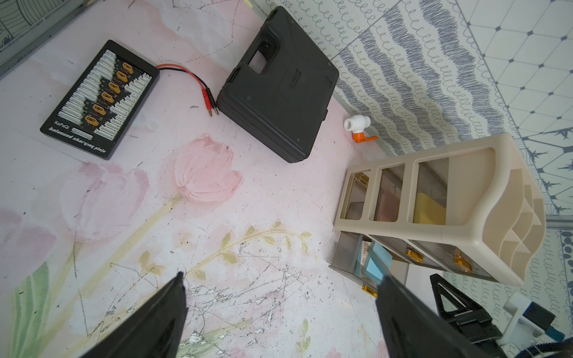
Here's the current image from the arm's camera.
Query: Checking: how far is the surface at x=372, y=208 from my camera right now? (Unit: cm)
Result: 40.8 cm
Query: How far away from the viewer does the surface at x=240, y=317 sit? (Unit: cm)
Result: 33.3 cm
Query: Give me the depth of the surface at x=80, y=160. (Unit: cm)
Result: 25.7 cm
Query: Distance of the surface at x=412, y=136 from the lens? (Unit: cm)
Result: 58.4 cm
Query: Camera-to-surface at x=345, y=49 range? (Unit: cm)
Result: 46.1 cm
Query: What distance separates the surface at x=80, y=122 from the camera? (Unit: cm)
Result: 25.1 cm
